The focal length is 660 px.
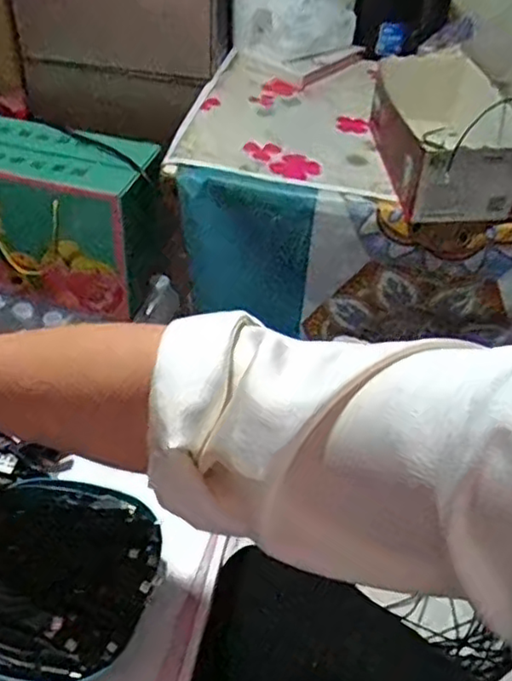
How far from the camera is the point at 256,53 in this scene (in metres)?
1.050

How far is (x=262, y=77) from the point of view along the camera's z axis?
1.025 metres

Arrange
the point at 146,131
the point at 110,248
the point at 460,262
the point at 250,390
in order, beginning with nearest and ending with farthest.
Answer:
the point at 250,390 < the point at 460,262 < the point at 110,248 < the point at 146,131

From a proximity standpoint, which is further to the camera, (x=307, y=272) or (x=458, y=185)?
(x=307, y=272)

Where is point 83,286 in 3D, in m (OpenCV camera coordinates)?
(-0.273, -0.085, 1.038)

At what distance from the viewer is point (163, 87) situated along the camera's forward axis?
3.447 feet

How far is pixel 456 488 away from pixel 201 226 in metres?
0.682

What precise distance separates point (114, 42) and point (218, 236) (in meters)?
0.379

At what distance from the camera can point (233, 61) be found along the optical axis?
1.070 meters

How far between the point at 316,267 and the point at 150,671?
0.585m

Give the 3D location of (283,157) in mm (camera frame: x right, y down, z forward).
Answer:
(36, -240, 873)

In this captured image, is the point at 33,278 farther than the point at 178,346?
Yes

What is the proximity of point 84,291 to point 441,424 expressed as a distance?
34.18 inches

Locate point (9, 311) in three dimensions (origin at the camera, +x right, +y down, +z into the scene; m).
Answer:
(-0.402, -0.047, 1.072)

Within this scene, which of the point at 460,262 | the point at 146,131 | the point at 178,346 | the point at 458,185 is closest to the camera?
the point at 178,346

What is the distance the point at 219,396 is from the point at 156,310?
0.850 metres

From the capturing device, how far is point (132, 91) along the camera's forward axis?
1.076 m

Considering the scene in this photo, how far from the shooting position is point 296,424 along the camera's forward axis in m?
0.281

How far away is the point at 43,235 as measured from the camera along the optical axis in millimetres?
986

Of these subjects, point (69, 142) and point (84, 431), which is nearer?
point (84, 431)

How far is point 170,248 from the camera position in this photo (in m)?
1.075

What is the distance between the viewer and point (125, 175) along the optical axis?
3.127 feet

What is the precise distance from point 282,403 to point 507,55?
1.052 m
